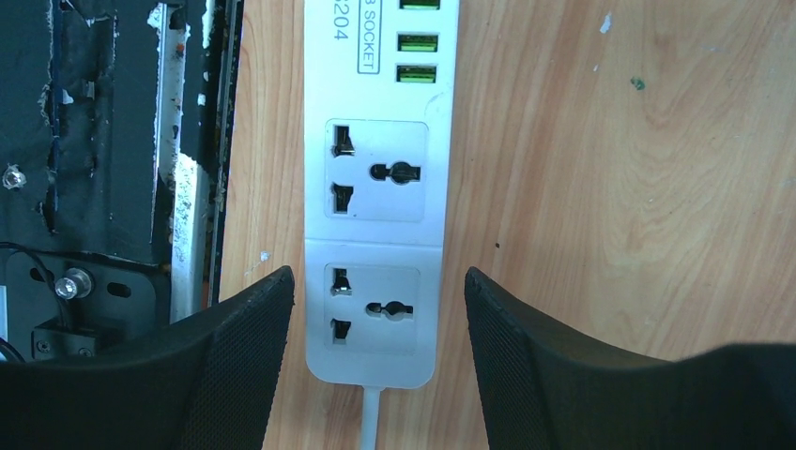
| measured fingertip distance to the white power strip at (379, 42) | 79 millimeters |
